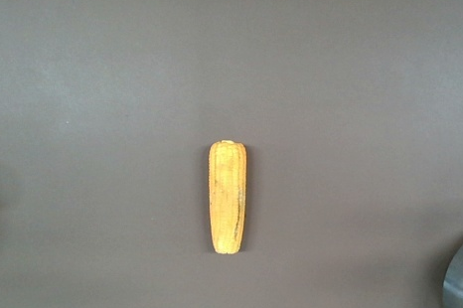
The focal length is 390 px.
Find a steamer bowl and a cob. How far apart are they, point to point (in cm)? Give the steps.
Steamer bowl: at (462, 288), depth ≈ 54.4 cm
Cob: at (226, 196), depth ≈ 51.0 cm
Difference in the image plane ≈ 35.6 cm
Depth difference = 54.4 - 51.0 = 3.4 cm
Total distance = √(difference in the image plane² + depth difference²) = √(35.6² + 3.4²) = 35.8 cm
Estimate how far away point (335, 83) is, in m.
0.535
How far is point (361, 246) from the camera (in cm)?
58.1
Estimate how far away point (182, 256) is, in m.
0.570
